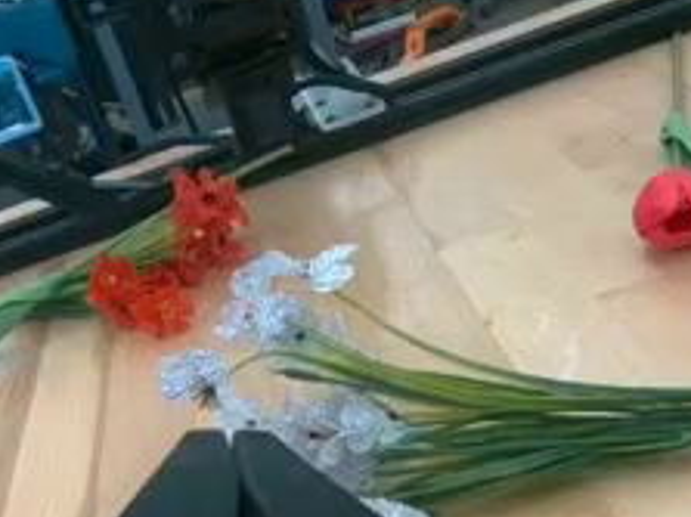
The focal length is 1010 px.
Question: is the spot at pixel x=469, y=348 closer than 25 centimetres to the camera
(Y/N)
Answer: N.

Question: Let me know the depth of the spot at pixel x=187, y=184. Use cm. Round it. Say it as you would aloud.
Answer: Sixty-one centimetres.

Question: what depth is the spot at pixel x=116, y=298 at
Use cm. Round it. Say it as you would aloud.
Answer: Fifty-seven centimetres.

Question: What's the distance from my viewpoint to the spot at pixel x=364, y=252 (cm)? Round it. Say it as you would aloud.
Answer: Fifty-eight centimetres.

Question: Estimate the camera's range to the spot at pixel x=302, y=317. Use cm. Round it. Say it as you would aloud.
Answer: Thirty-eight centimetres.

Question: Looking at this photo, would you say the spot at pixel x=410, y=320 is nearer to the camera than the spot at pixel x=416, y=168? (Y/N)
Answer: Y.

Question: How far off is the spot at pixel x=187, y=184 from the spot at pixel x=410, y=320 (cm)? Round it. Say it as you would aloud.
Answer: Nineteen centimetres.

